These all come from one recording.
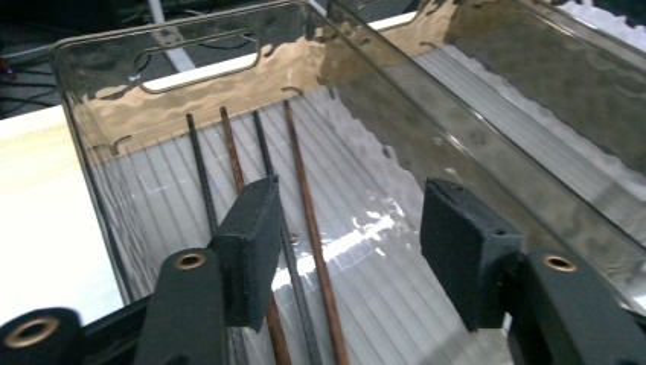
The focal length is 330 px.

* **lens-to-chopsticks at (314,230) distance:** 20.6 cm
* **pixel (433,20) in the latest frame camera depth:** 33.4 cm
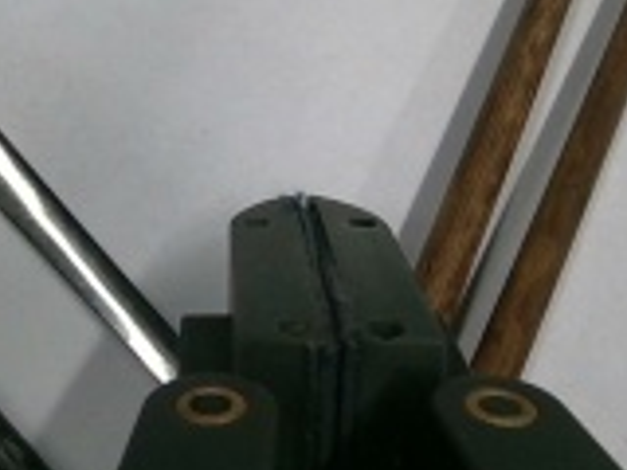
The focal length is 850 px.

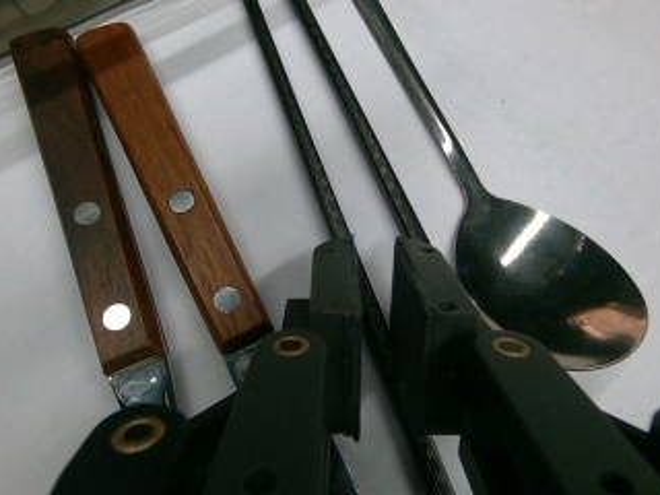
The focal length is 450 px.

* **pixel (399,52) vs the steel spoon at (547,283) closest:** the steel spoon at (547,283)
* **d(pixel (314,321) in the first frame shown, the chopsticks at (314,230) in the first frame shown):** 5.4 cm
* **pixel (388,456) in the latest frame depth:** 10.2 cm
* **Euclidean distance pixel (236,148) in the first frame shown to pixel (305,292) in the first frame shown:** 11.4 cm
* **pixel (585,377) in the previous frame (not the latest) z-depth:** 12.2 cm
